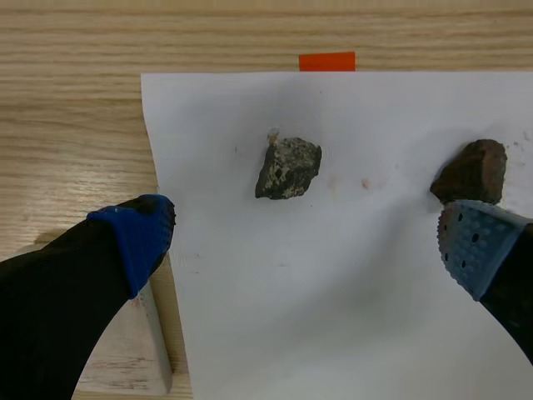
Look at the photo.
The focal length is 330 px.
What's the actual width across the dark grey rough mineral near 287,166?
0.021 m
depth of the reddish-brown mineral near 473,169
Options: 0.119 m | 0.233 m
0.119 m
Need to know the nearer one: the white paper sheet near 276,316 or the dark grey rough mineral near 287,166.
Options: the white paper sheet | the dark grey rough mineral
the dark grey rough mineral
